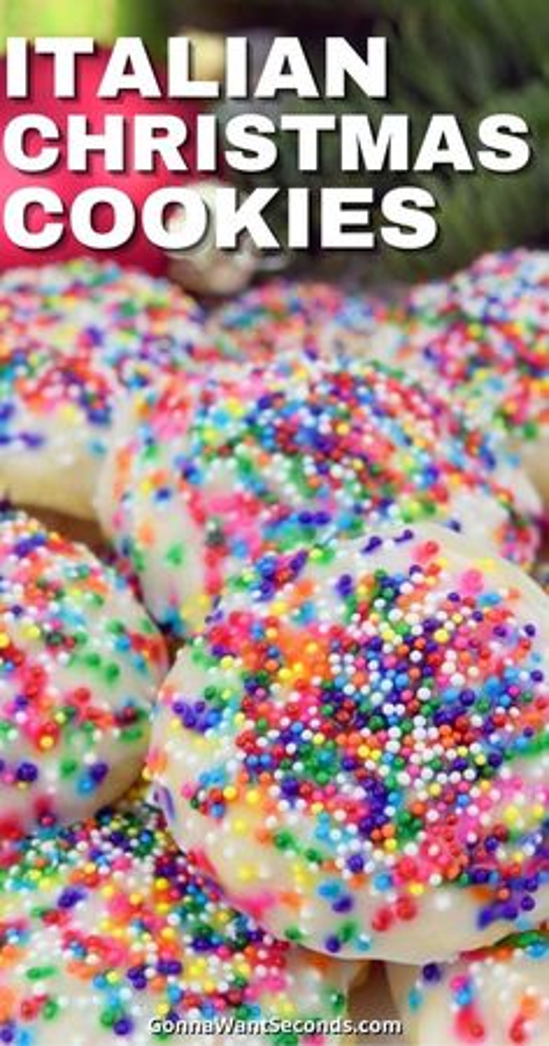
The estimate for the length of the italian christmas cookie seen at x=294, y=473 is 0.048 metres.
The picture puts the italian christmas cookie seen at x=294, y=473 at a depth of 0.279 metres.
